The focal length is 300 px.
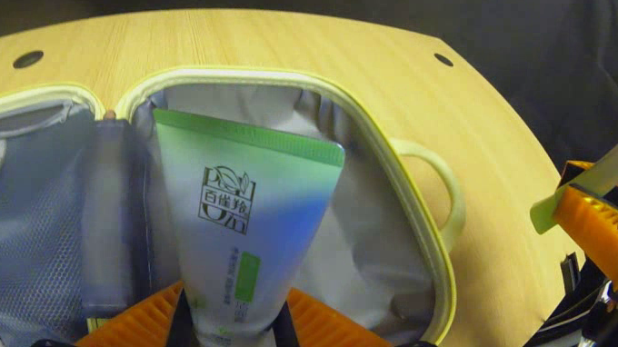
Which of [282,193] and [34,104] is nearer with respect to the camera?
[282,193]

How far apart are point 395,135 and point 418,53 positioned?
374 millimetres

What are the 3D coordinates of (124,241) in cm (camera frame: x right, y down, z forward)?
(-10.6, 4.8, 14.1)

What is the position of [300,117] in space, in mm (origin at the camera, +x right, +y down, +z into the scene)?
(-8, -70, 316)

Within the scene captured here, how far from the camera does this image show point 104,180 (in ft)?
0.510

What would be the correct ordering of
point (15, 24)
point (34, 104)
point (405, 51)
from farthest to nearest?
point (405, 51) → point (15, 24) → point (34, 104)

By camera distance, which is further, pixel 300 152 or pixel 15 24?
pixel 15 24

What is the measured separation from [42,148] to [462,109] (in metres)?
0.649

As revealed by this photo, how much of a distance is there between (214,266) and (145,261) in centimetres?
11.2

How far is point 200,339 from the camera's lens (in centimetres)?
11.5

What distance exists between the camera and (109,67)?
311mm

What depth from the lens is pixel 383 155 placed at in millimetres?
249

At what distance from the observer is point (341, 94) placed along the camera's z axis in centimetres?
27.9

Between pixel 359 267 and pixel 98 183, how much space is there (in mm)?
209

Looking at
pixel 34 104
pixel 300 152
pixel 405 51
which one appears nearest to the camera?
pixel 300 152

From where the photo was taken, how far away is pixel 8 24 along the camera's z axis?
0.812 ft

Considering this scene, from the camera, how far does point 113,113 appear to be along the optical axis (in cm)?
18.6

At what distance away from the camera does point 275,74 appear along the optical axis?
275 mm

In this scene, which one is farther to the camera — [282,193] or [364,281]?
[364,281]

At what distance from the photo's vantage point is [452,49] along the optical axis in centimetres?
74.6

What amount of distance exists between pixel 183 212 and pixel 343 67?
452 mm

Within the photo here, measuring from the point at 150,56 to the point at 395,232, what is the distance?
16.07 inches

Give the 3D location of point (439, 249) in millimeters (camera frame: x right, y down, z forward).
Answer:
(98, 62, 193)
